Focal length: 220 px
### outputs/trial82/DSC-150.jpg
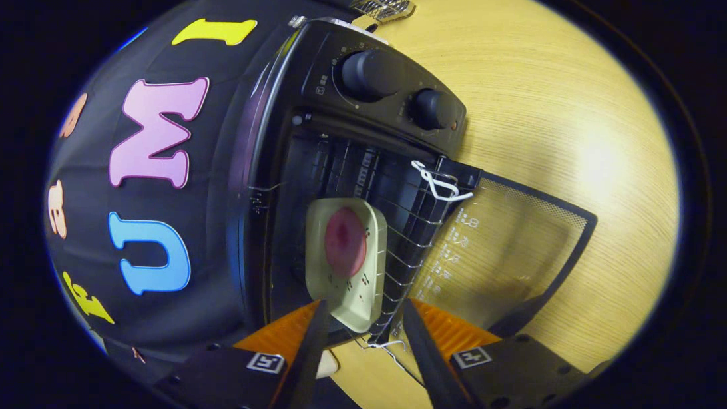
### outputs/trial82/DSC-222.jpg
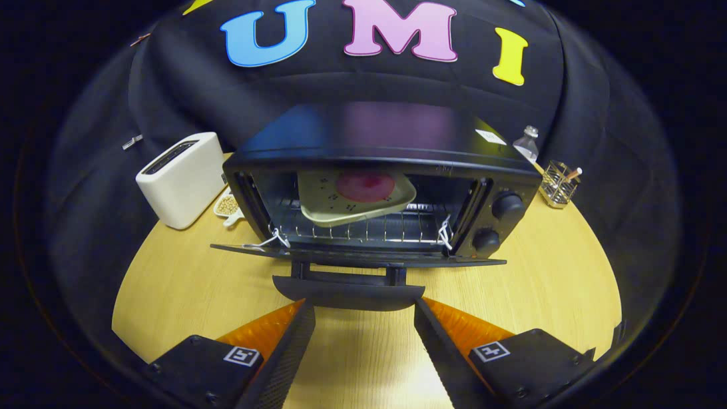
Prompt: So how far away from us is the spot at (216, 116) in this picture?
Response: 60.7 cm

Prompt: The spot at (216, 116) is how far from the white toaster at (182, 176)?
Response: 47.6 cm

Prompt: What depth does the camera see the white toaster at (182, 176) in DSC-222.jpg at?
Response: 30.6 cm

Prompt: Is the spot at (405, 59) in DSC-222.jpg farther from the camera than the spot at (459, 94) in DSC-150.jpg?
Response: Yes

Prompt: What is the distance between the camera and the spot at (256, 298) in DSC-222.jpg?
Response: 24.8 cm

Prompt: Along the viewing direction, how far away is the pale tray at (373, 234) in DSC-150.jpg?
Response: 18.8 cm

